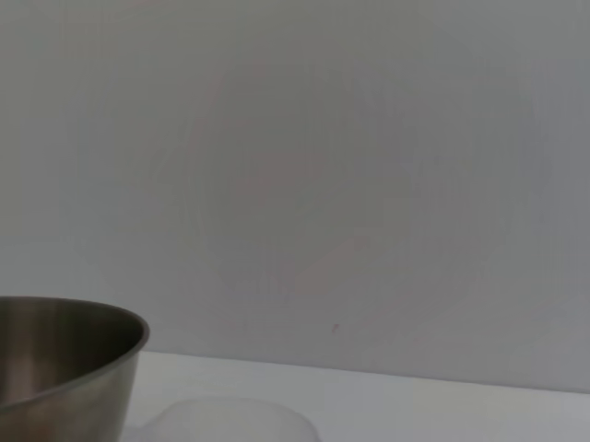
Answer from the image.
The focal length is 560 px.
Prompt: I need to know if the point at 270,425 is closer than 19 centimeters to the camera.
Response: No

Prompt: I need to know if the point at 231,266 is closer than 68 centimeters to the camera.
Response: Yes

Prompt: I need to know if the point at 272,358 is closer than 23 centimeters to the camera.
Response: No

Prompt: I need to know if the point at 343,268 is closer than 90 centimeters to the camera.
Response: Yes

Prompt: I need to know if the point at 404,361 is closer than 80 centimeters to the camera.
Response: Yes

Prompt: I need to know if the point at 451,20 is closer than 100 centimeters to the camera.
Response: Yes

